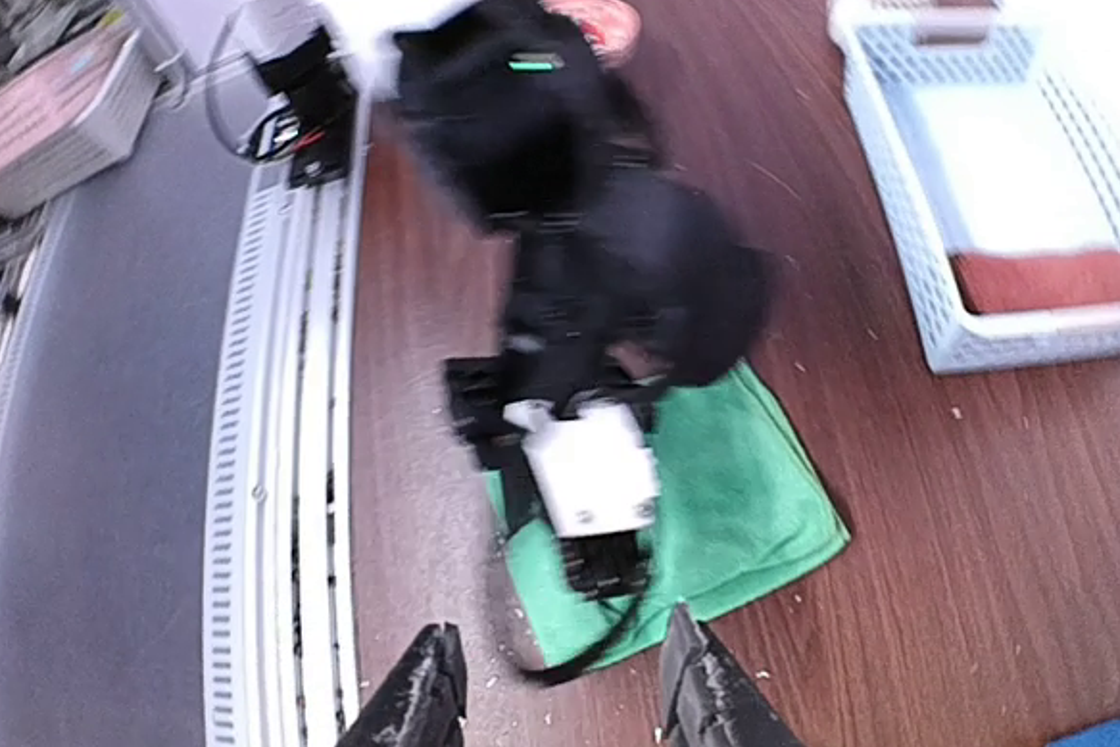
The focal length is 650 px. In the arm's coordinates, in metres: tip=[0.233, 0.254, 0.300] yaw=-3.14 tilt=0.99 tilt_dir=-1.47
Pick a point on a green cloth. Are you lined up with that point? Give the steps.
Green cloth: at (750, 521)
Spot straight below the gripper: (640, 669)
Error right in the image ≈ 0.069 m
Error up in the image ≈ 0.083 m
Image right, in the arm's axes = (cos(yaw), sin(yaw)) = (cos(-3.14), sin(-3.14)) = (-1.000, -0.002)
Image up, in the arm's axes = (-sin(yaw), cos(yaw)) = (0.002, -1.000)
Move = error right × image right + error up × image up = 0.069 × (-1.000, -0.002) + 0.083 × (0.002, -1.000) = (-0.069, -0.083) m
New position = tip + move = (0.233, 0.254) + (-0.069, -0.083) = (0.164, 0.171) m
Distance to move = √((-0.069)² + (-0.083)²) = 0.108 m
Lined up (within 0.02 m)? 0.108 ≥ 0.02, so no
